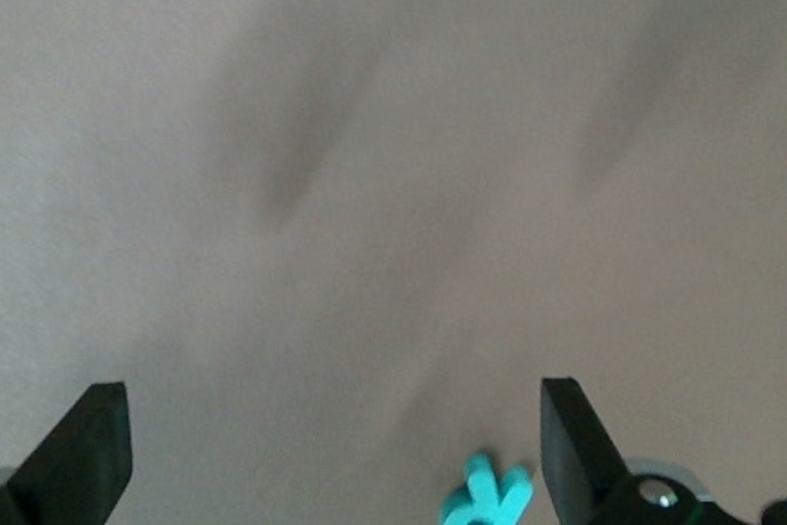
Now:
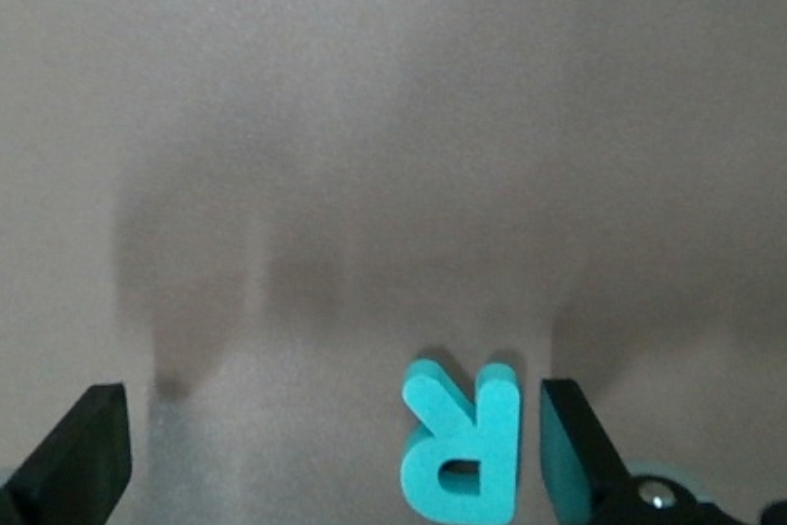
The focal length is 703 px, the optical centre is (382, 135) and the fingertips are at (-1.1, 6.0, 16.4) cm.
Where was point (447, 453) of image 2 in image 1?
[476, 516]
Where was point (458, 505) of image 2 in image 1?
out of view
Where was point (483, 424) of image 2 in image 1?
[505, 506]
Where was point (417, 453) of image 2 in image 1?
[457, 512]
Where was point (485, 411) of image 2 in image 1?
[509, 501]
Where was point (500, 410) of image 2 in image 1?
[517, 501]
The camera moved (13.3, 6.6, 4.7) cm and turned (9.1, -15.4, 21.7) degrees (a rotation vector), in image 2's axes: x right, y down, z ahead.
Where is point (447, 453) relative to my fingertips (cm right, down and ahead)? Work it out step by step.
In image 1: (476, 516)
Lens distortion: small
Corrected for the turn = (476, 516) rotated by (-9.1, 15.4, -21.7) degrees = (895, 610)
Shift in x = 895 − 447 = 448 px
Pixels from centre = 895 − 382 = 513 px
Depth = (focal length × move right − pixels from centre × move ahead) ÷ shift = (703 × 13.3 − 513 × 4.7) ÷ 448 = (9349.9 − 2411.1) ÷ 448 = 6938.8 ÷ 448 = 15.5 cm
Right of the camera = (x − centre x) × depth ÷ focal length = (447 − 382) × 15.5 ÷ 703 = 1.4 cm
Down from the camera = (y − centre y) × depth ÷ focal length = (453 − 135) × 15.5 ÷ 703 = 7.0 cm
From the fingertips = (right, down, depth) − fingertips = (1.4, 7.0, 15.5) − (-1.1, 6.0, 16.4) = (2.5, 1.0, -0.9) cm
Would the fingertips close on that exact spot? maybe
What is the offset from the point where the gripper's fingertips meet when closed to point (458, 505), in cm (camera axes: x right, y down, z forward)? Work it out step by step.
In image 1: out of view, so can't triangulate
Depth ≈ 15.3 cm
Right of the camera ≈ 1.7 cm
Down from the camera ≈ 8.2 cm
From the fingertips = (right, down, depth) − fingertips = (1.7, 8.2, 15.3) − (-1.1, 6.0, 16.4) = (2.8, 2.2, -1.1) cm
Would the fingertips close on that exact spot? no
